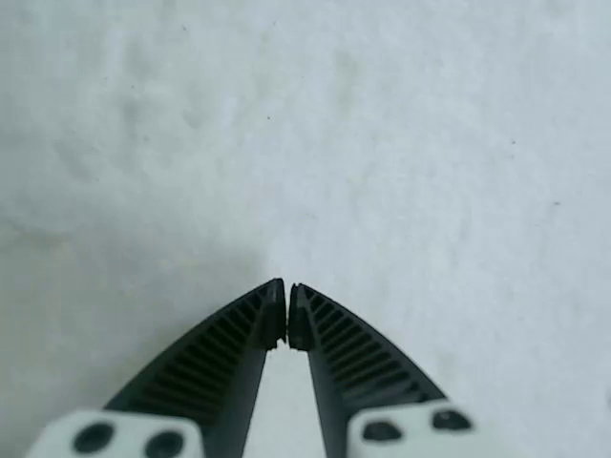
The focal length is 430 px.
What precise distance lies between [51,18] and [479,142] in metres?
0.169

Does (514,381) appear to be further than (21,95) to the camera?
Yes

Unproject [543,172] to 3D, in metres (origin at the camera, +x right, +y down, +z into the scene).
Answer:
(0.107, -0.022, 0.191)

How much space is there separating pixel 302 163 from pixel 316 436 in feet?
0.349

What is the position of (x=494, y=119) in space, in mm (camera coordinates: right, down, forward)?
(83, -44, 186)

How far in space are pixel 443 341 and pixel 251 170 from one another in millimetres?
105

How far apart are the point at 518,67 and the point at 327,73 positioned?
0.284 feet

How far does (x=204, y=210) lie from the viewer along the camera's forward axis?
16.0 centimetres

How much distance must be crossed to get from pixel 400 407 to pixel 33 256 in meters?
0.128

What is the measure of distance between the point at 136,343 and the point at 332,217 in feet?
0.279

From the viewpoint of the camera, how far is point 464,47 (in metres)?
0.183

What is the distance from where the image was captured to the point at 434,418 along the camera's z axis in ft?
0.261

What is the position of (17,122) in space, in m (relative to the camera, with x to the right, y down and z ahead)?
(-0.094, -0.033, 0.145)

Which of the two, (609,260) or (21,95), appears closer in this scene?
(21,95)

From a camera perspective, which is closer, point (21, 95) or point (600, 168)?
point (21, 95)

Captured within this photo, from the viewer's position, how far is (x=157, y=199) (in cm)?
15.7

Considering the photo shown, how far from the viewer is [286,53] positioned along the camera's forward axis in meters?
0.167

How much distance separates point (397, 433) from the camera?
7.7 cm

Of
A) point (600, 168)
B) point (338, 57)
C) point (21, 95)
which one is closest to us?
point (21, 95)

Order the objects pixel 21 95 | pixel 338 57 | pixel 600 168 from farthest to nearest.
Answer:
pixel 600 168 → pixel 338 57 → pixel 21 95

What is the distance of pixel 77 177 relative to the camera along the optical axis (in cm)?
15.1

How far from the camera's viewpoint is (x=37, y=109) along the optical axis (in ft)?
0.481

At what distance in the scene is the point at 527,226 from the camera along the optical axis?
0.189m
